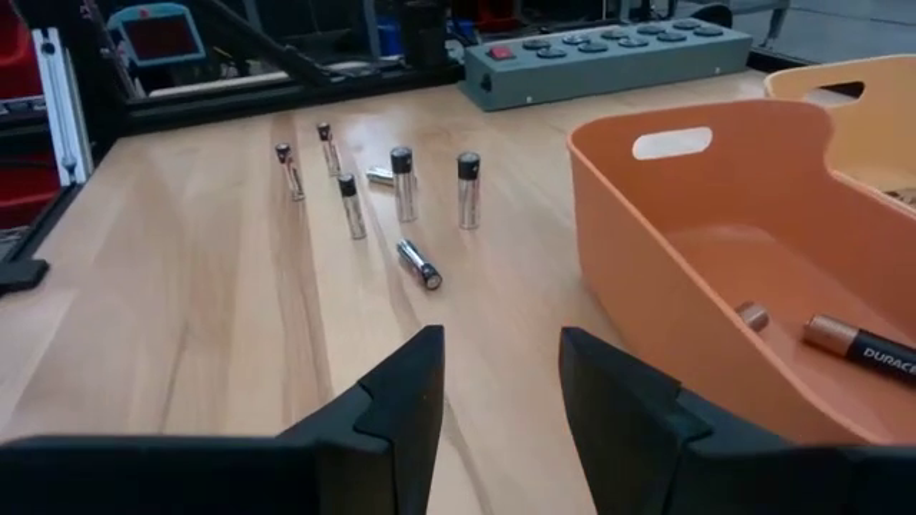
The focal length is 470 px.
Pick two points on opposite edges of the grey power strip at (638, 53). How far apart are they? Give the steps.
Actual span: about 32.8 cm
Opposite edges: (463, 80), (751, 37)
Span in the image = sqrt((751 - 463)^2 + (80 - 37)^2) = 291 px
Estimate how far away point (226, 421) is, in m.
0.198
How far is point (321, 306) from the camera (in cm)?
25.4
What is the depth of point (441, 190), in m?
0.352
